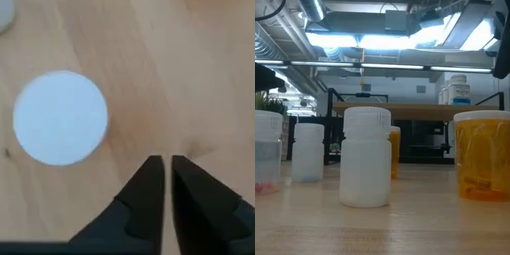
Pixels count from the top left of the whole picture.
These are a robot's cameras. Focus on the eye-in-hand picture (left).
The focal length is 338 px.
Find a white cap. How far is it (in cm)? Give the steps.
Pixel: (60, 116)
Opposite edges: (12, 118), (107, 118)
Size in the image = 107 − 12 = 95 px
True size ≈ 4.3 cm
Distance from the camera = focal length × true size ÷ size in the image = 338 × 4.3 ÷ 95 = 15.3 cm
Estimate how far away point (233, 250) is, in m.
0.06
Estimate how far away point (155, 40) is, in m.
0.23
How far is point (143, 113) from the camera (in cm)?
22.3
